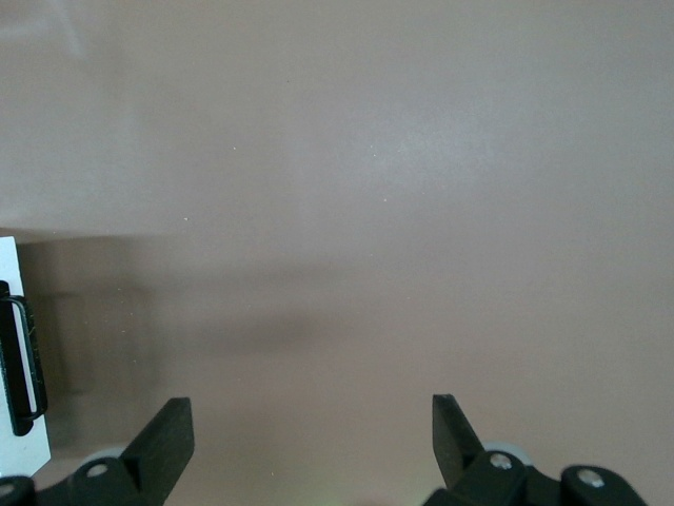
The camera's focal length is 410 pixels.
**Question:** Which is closer: point (356,466), the spot at (22,357)?
**Answer:** spot at (22,357)

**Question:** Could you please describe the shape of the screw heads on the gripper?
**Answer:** Round.

**Question:** Camera distance of point (509,483)? Report lengths in cm.
**Answer:** 9.7

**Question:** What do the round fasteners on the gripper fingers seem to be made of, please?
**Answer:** Metal, by the look of them.

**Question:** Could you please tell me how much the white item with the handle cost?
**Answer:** The photo can't show its price.

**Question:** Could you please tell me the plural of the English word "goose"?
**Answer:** Geese.

